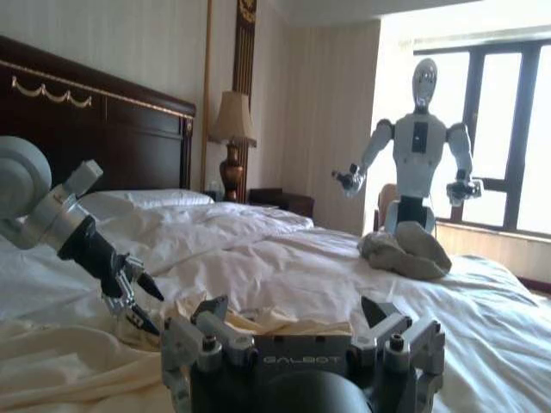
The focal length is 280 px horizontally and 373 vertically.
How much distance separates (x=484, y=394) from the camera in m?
0.45

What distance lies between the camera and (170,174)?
2.08 meters

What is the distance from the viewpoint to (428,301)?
0.78m

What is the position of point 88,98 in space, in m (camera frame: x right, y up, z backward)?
(-1.051, 0.474, -1.523)

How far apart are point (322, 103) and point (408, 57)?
4.888 ft

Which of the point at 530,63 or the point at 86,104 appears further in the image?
the point at 530,63

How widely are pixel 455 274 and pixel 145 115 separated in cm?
187.7

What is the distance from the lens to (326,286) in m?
0.83

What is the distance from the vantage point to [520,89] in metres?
3.68

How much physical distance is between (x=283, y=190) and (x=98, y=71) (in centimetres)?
264.9

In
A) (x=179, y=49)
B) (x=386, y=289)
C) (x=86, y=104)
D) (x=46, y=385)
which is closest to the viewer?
(x=46, y=385)

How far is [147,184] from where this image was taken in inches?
75.27

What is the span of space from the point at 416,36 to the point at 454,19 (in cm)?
56.4

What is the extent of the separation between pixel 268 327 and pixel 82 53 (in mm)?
1661

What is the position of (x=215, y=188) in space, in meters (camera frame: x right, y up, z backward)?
(-0.599, 0.172, -2.644)

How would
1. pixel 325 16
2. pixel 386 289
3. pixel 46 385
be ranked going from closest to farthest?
pixel 46 385 < pixel 386 289 < pixel 325 16

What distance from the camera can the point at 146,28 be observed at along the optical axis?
1847 mm

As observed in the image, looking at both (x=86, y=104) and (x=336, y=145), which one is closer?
(x=86, y=104)

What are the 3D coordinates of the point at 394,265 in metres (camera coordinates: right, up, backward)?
(0.444, -0.150, -1.070)

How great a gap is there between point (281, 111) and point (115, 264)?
3474mm

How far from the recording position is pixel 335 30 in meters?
3.54

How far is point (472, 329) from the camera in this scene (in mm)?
670

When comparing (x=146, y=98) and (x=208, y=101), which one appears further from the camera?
(x=208, y=101)
